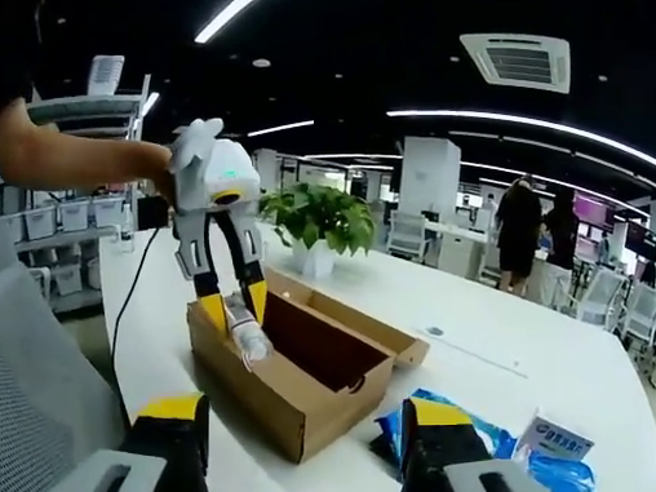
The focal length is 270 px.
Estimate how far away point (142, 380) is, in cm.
34.3
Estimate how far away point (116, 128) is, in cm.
245.9
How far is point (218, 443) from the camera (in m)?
0.266
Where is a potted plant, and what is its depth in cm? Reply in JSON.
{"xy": [328, 222], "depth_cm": 80.2}
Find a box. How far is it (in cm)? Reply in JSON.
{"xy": [323, 381], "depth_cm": 39.5}
